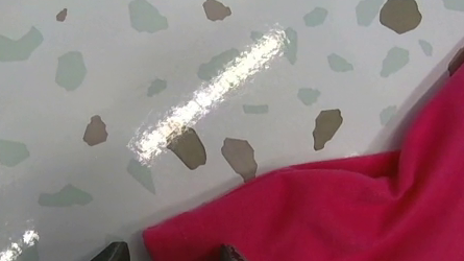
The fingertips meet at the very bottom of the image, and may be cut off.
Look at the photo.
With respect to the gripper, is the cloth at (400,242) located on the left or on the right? Right!
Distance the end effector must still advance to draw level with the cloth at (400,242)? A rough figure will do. 1 centimetre forward.
